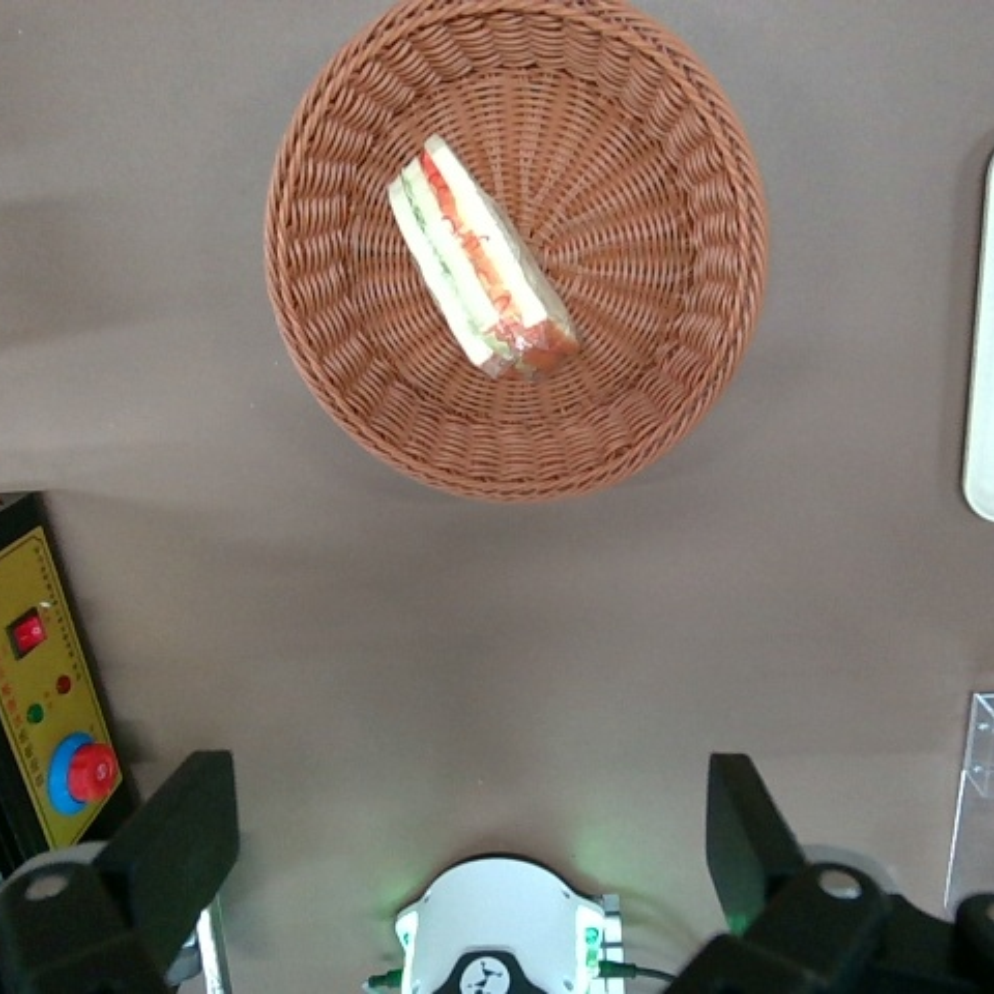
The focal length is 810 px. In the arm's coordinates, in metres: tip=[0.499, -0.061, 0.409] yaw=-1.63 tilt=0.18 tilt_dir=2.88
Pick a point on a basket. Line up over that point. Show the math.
Basket: pixel (589, 123)
Going straight down, the gripper lands at: (536, 386)
Gap right in the image ≈ 0.034 m
Gap up in the image ≈ 0.159 m
Image right, in the arm's axes = (cos(yaw), sin(yaw)) = (cos(-1.63), sin(-1.63)) = (-0.059, -0.998)
Image up, in the arm's axes = (-sin(yaw), cos(yaw)) = (0.998, -0.059)
Move = gap right * image right + gap up * image up = 0.034 * (-0.059, -0.998) + 0.159 * (0.998, -0.059) = (0.157, -0.043) m
Goal = tip + move = (0.499, -0.061) + (0.157, -0.043) = (0.656, -0.104) m
Distance to move = sqrt(0.157^2 + (-0.043)^2) = 0.163 m
Lined up before the move (within 0.02 m)? 0.163 >= 0.02, so no
